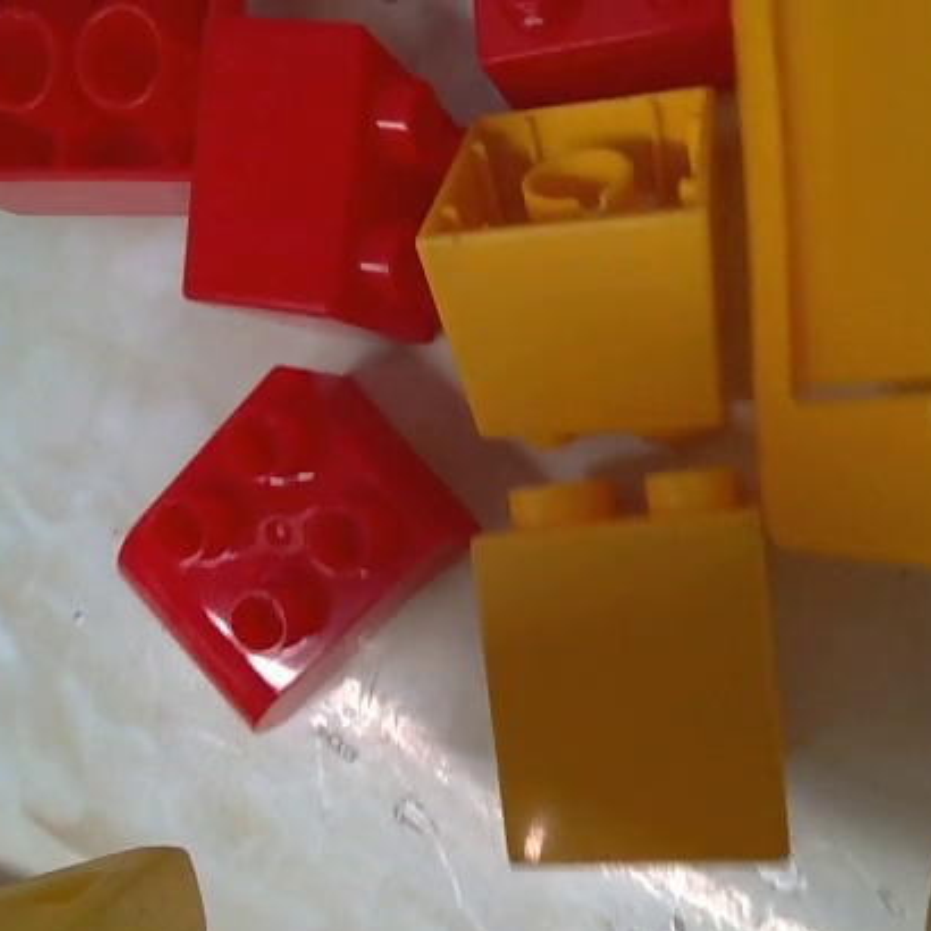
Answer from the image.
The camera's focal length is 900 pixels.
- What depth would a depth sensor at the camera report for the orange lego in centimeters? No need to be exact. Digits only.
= 10
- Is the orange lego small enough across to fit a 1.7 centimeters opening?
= No
